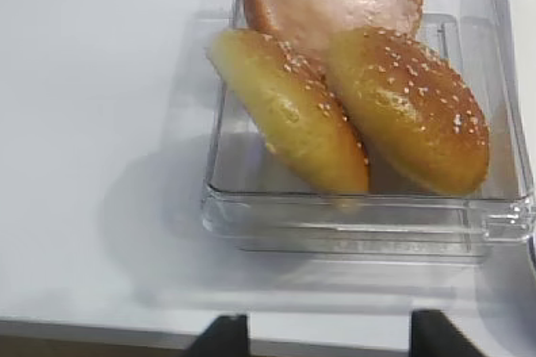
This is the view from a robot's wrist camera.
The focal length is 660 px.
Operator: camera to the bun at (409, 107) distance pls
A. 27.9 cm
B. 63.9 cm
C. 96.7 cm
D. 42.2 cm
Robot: A.
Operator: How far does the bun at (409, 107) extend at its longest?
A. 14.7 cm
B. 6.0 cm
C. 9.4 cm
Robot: C.
